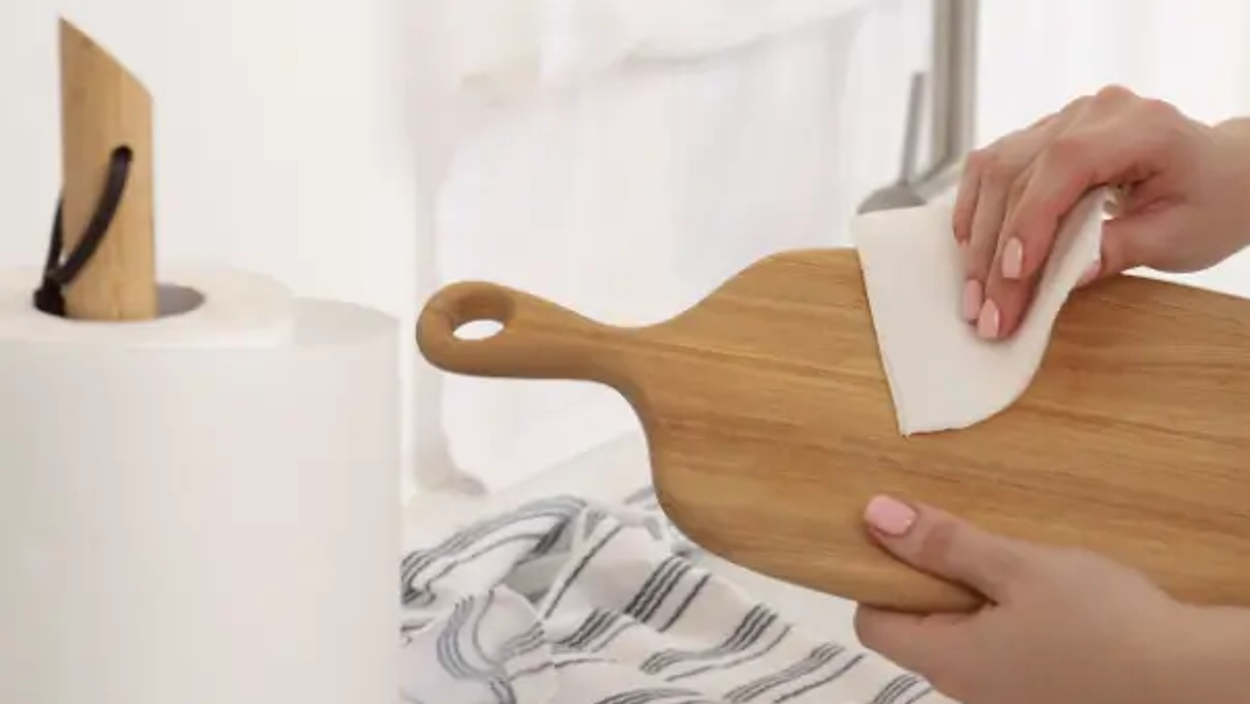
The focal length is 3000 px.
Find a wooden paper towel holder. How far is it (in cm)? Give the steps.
Position in the image: (102, 191)
Edges: (96, 42), (104, 319)
Apparent size = √((104 − 96)² + (319 − 42)²) = 277 px
Real size ≈ 8.3 cm
Distance from the camera = focal length × real size ÷ apparent size = 3000 × 8.3 ÷ 277 = 89.9 cm
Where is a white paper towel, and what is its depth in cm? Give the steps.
Position in the image: (936, 324)
Edges: (886, 371), (1112, 191)
Apparent size = √((1112 − 886)² + (371 − 191)²) = 289 px
Real size ≈ 10.5 cm
Distance from the camera = focal length × real size ÷ apparent size = 3000 × 10.5 ÷ 289 = 109.0 cm
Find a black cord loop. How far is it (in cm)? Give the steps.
Position in the image: (87, 239)
Edges: (40, 309), (131, 150)
Apparent size = √((131 − 40)² + (309 − 150)²) = 183 px
Real size ≈ 5.5 cm
Distance from the camera = focal length × real size ÷ apparent size = 3000 × 5.5 ÷ 183 = 90.2 cm
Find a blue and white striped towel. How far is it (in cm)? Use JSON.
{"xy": [669, 680], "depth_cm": 116.1}
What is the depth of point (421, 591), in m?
1.194
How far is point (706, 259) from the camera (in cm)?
151.6
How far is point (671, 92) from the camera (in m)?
1.463
